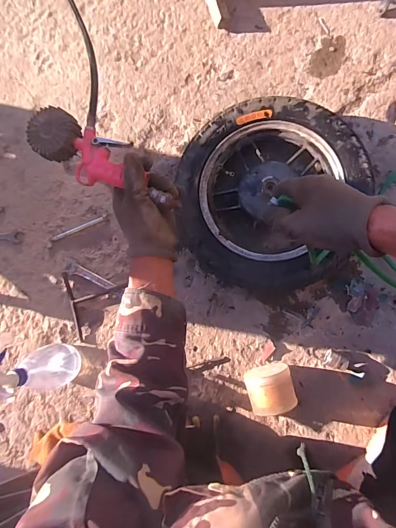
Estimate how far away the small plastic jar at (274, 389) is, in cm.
56.9
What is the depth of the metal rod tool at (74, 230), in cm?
70.1
